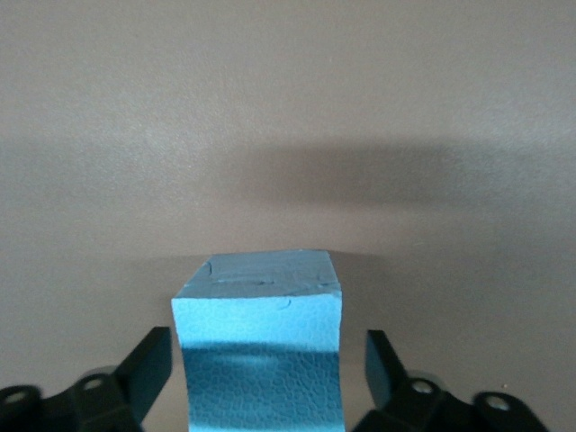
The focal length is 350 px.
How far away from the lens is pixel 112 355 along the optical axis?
18.6cm

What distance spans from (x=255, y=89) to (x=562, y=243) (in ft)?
0.56

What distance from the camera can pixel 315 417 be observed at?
0.12 meters

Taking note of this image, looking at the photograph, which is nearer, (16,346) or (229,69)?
(229,69)

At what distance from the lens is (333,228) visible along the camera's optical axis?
174mm

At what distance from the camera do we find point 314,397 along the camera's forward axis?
120 millimetres

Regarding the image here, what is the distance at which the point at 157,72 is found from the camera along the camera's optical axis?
0.537 ft

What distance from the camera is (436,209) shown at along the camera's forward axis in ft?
0.57

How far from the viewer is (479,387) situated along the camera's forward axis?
0.615 feet

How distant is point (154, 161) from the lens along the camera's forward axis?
17.0 cm

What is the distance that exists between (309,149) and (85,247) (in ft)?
0.41

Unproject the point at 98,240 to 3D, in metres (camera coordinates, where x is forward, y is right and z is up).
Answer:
(0.176, -0.098, -0.011)

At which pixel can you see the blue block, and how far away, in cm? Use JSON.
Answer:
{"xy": [259, 346], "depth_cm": 11.7}

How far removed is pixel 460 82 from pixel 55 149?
0.650ft

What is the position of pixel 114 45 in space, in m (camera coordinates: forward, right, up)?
(0.162, -0.082, 0.082)

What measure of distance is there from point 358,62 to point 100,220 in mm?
148
